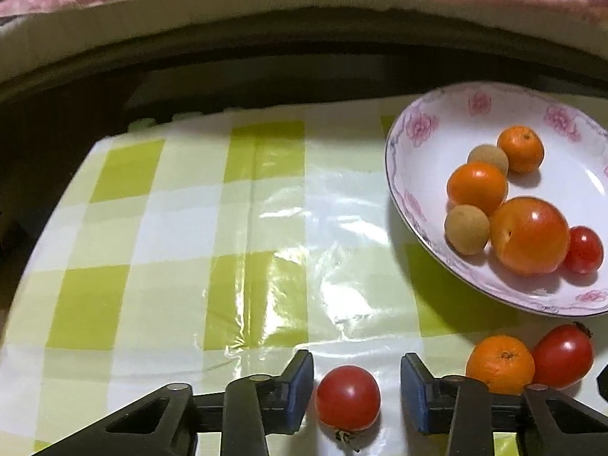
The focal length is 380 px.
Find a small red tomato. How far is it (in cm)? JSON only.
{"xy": [348, 397], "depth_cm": 15.5}
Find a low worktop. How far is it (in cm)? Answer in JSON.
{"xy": [168, 236], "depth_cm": 21.8}
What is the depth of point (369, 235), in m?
0.222
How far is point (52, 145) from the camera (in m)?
0.294
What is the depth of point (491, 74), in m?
0.266
